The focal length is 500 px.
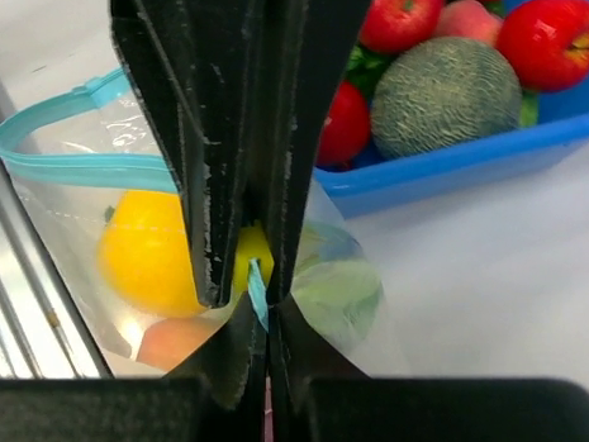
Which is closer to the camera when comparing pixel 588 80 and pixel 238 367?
pixel 238 367

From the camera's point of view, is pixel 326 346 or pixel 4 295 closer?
pixel 326 346

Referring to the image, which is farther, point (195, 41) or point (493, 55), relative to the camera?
point (493, 55)

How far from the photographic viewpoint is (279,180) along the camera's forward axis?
10.2cm

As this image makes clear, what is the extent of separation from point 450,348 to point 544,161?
184mm

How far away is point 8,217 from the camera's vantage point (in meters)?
0.462

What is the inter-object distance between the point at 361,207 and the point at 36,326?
0.986 ft

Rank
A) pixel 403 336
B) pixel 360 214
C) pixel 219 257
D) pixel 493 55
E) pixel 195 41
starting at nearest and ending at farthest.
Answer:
pixel 195 41
pixel 219 257
pixel 493 55
pixel 403 336
pixel 360 214

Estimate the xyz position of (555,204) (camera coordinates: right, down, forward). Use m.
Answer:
(0.243, -0.015, 0.470)

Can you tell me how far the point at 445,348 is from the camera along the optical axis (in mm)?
415

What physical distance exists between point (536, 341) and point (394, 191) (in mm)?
174

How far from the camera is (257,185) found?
11.2 cm

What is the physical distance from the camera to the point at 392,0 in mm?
394

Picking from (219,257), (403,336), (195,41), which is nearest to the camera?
(195,41)

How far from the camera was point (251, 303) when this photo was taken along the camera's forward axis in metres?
0.118

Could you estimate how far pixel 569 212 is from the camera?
46.7 cm

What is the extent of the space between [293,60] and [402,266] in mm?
374

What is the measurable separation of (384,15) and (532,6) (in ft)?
0.400

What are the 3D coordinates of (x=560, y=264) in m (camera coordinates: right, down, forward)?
(0.235, 0.038, 0.446)

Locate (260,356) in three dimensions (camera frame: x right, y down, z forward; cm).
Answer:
(-0.6, 2.5, 8.9)

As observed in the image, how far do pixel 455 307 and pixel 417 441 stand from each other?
422mm

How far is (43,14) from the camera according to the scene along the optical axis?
1.858 feet

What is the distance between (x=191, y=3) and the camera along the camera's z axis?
0.079 metres
